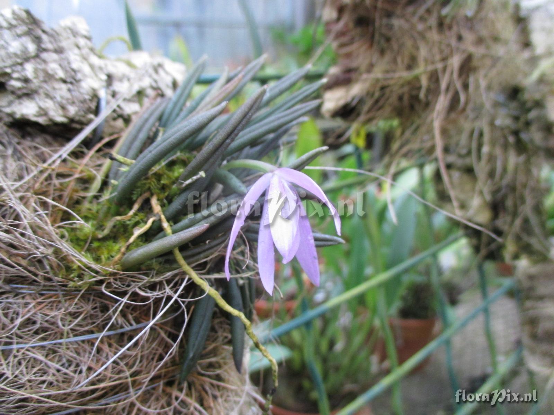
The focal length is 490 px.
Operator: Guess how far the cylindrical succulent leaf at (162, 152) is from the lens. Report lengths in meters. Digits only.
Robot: 0.105
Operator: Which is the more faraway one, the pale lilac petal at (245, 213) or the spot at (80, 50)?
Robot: spot at (80, 50)
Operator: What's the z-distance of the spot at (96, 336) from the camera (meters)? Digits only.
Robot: 0.106
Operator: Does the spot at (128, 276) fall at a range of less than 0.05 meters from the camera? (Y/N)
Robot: N
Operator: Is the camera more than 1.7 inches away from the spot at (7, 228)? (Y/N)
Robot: Y
